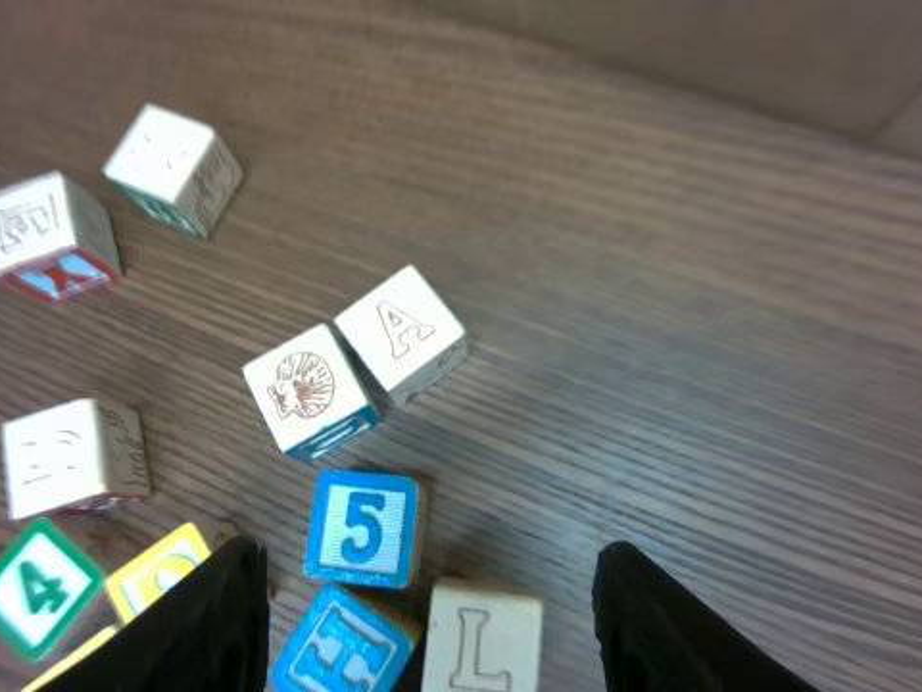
How far apart are the fingertips and the white letter cube at pixel <402, 329>? Tell me briefly. Close to 10.8 centimeters.
Is 18 centimeters more than the distance from the fingertips to the butterfly cube at pixel <317, 406>? Yes.
